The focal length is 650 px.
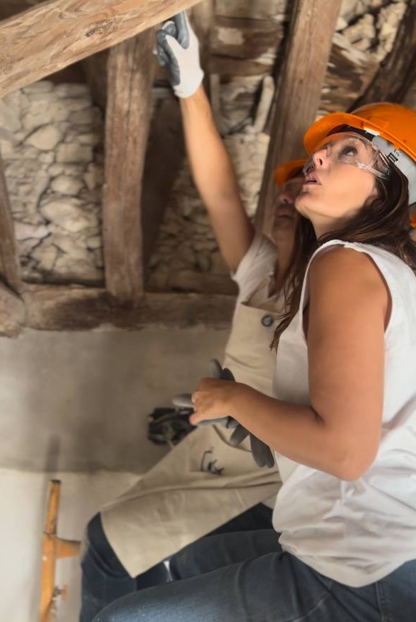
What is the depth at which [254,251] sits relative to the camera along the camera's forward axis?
157cm

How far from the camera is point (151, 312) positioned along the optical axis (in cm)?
202

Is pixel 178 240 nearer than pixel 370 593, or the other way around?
pixel 370 593

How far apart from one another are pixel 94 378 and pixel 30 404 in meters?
0.20

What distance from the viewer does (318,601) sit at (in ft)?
3.42

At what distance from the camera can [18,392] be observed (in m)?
1.96

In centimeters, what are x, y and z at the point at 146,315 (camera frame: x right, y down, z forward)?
(-19, 1, 202)

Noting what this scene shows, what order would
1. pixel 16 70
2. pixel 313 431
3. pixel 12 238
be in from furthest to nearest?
pixel 12 238 > pixel 16 70 > pixel 313 431

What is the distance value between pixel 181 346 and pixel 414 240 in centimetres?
86

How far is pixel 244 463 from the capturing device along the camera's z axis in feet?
5.01

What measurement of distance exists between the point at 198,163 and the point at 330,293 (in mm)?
746

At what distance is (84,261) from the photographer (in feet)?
6.52

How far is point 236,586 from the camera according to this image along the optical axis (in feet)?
3.63

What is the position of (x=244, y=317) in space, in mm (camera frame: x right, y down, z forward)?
(85, 15, 1499)

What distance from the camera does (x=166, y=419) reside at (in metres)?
1.92

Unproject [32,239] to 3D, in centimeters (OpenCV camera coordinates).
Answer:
(-53, -21, 197)

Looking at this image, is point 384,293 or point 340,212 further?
point 340,212

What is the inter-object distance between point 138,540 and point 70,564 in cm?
53

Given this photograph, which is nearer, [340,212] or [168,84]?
[340,212]

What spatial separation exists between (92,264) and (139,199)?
0.36m

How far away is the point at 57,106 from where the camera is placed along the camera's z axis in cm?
194

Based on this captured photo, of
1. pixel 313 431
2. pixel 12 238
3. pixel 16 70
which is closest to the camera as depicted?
pixel 313 431

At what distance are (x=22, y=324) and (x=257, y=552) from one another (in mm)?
1044
